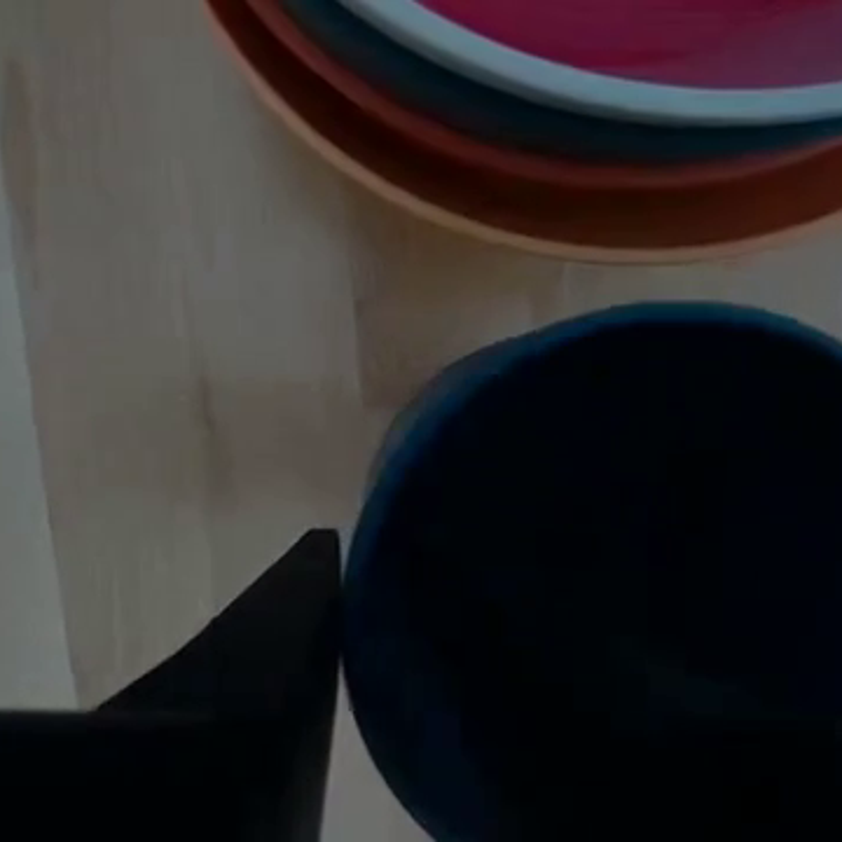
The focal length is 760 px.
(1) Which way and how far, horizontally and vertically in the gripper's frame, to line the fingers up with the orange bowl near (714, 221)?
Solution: 5.4 centimetres right, 4.4 centimetres up
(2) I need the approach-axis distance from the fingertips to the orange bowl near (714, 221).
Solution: 3.0 centimetres
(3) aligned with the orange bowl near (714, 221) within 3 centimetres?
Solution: no
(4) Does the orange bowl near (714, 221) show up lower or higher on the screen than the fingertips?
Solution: higher
